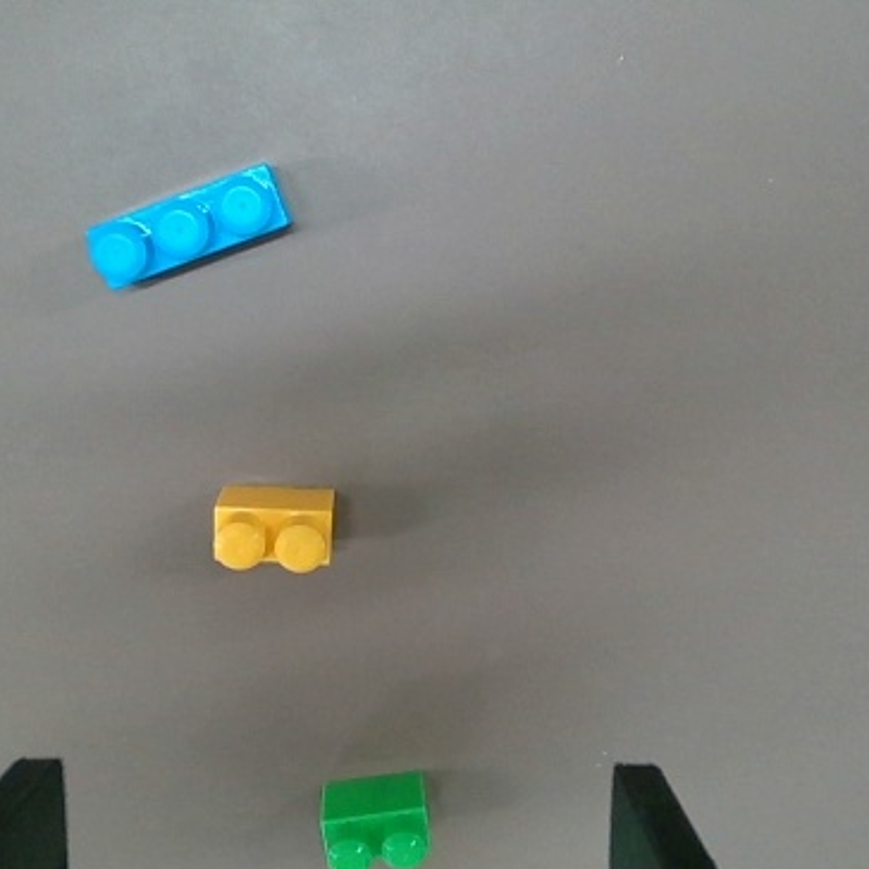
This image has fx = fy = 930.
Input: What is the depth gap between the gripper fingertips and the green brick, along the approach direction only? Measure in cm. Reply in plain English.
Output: 36.1 cm or so.
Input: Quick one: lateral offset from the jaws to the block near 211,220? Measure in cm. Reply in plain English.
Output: 8.1 cm to the left, approximately.
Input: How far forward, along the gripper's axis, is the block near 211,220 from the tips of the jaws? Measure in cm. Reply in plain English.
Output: Approximately 29.2 cm.
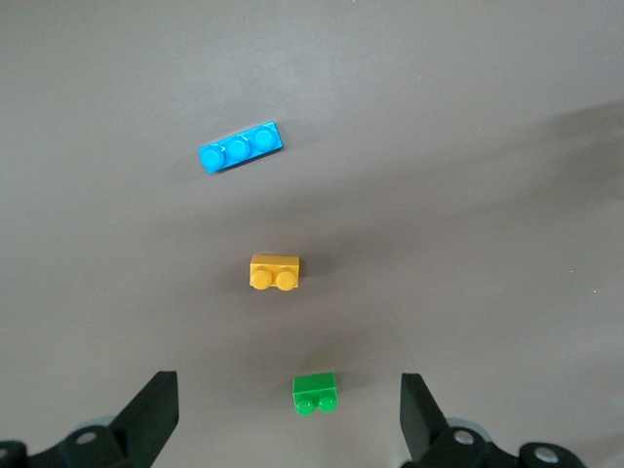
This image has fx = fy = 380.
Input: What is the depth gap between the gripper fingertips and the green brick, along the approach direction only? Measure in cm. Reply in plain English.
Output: 36.0 cm or so.
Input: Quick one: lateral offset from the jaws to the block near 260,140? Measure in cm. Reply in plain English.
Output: 5.1 cm to the left, approximately.
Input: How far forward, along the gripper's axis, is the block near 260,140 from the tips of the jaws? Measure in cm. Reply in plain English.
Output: Approximately 27.5 cm.
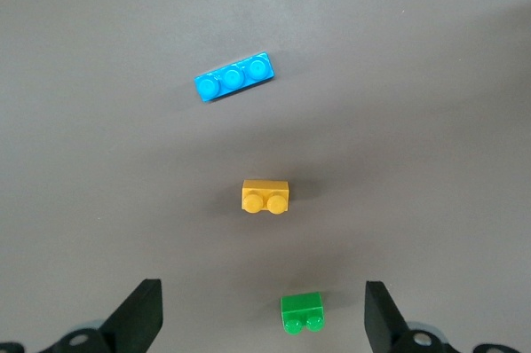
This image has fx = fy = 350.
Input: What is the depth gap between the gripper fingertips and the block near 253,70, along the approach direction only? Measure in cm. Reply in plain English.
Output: 25.4 cm or so.
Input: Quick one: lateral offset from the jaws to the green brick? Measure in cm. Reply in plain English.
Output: 3.4 cm to the right, approximately.
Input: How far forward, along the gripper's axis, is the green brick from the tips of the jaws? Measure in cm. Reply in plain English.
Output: Approximately 33.1 cm.
